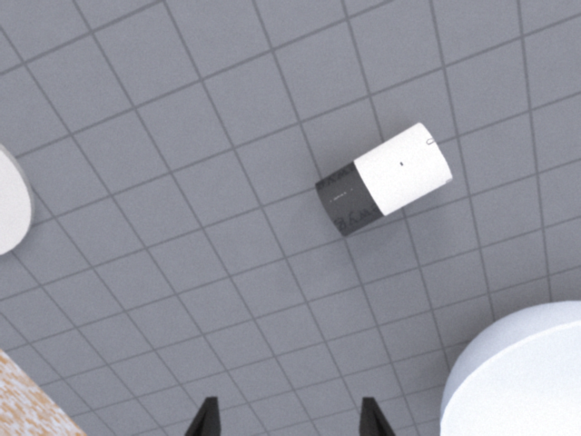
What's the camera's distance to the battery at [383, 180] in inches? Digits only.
7.9
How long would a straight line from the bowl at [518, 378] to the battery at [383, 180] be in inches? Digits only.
8.4
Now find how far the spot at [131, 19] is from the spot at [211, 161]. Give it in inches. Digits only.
3.0
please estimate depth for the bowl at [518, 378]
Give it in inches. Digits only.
12.1
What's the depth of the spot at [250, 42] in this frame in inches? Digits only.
7.9
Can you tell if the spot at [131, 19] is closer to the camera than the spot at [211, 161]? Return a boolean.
true
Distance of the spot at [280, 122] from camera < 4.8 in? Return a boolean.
false
